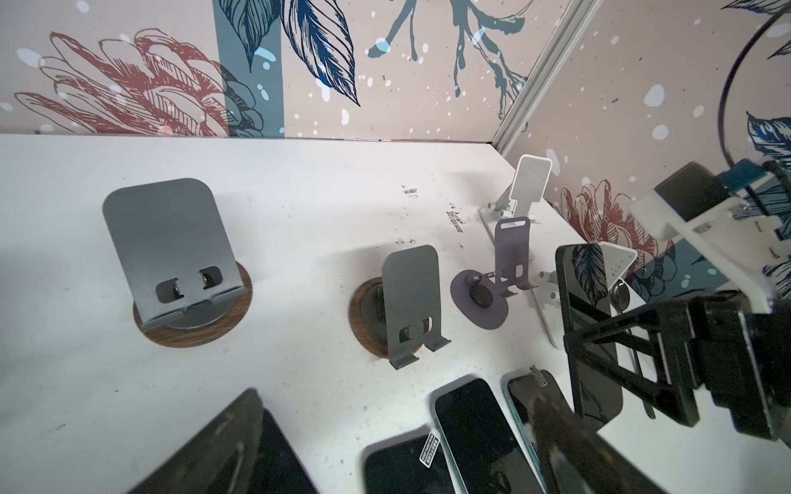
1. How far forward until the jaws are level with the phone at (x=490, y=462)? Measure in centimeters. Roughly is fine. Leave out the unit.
8
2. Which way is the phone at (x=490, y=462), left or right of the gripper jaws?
right
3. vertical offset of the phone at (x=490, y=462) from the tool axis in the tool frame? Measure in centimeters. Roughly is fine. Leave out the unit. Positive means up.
-19
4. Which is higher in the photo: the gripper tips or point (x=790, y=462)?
the gripper tips
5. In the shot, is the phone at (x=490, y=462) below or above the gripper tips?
below
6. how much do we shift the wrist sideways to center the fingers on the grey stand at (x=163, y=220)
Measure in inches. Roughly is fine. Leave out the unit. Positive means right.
-7
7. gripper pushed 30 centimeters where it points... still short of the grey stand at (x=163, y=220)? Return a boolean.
false
